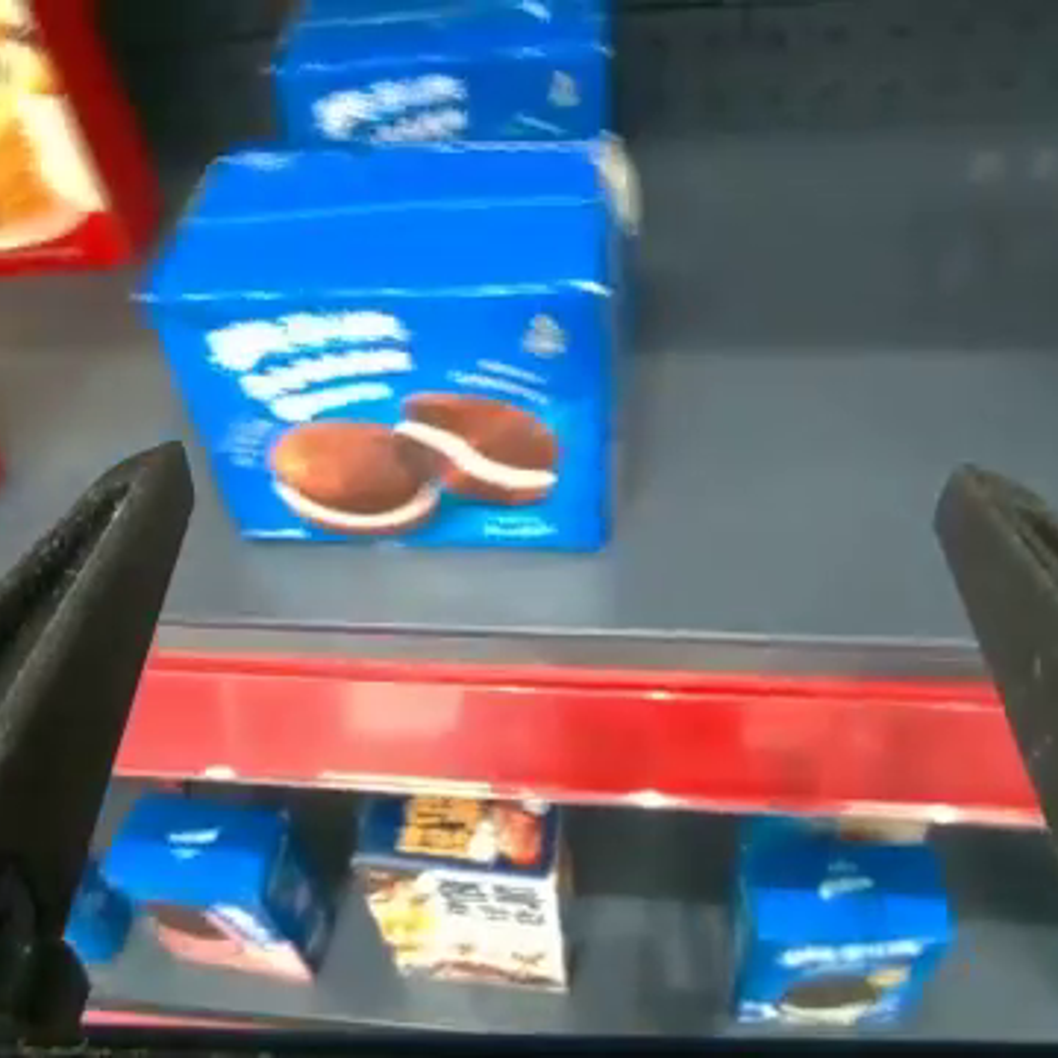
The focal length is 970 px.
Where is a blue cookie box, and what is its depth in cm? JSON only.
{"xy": [401, 72], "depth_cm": 31.9}
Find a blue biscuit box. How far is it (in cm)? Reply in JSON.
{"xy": [844, 938], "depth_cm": 47.4}
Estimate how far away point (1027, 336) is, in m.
0.324
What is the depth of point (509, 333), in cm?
23.1
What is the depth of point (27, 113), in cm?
37.0
